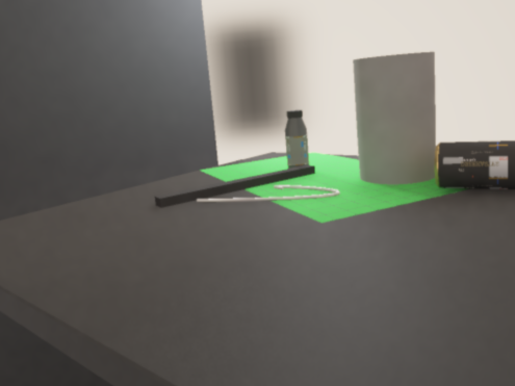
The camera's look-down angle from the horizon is 13 degrees.
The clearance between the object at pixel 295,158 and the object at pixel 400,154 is 4.5 inches.
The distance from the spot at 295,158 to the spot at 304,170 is 1.6 inches.
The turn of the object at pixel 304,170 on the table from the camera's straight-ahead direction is 59 degrees.
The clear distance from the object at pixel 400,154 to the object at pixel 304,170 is 3.5 inches.
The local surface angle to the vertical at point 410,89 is 0 degrees.
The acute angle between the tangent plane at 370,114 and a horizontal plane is 90 degrees.
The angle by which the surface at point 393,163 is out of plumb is 1 degree.
